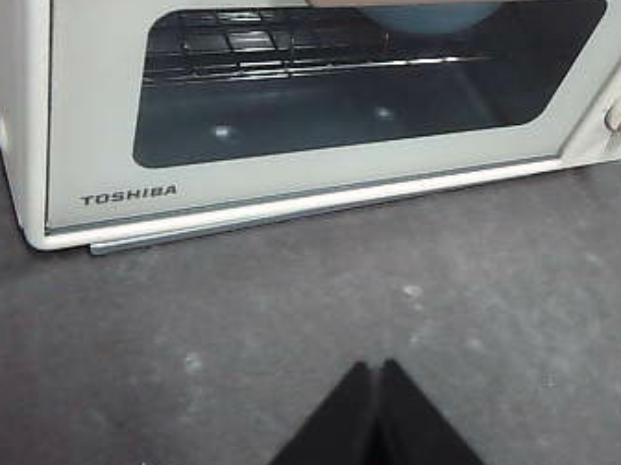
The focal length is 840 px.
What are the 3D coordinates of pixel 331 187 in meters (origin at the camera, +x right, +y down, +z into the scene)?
(0.011, -0.023, 0.434)

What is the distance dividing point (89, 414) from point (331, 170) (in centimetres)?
15.7

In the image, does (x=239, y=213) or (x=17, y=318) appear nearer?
(x=17, y=318)

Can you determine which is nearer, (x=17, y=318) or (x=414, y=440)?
(x=414, y=440)

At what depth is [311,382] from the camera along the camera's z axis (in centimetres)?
40.4

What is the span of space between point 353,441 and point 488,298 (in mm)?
376

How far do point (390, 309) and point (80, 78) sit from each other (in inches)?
8.10

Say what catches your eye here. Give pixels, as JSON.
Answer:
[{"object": "bowl", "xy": [431, 19]}]

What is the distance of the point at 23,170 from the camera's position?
35.2 cm

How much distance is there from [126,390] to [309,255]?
120mm

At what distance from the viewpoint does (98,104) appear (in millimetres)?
324

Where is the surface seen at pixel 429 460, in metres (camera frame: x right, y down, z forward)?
(0.013, 0.024, 0.090)

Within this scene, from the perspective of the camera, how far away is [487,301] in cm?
46.0

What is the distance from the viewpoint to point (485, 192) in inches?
20.20

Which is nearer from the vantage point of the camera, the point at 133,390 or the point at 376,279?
the point at 133,390

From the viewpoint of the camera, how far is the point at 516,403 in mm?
423

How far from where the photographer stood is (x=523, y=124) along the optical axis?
1.487 feet

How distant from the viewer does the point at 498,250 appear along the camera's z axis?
486 millimetres
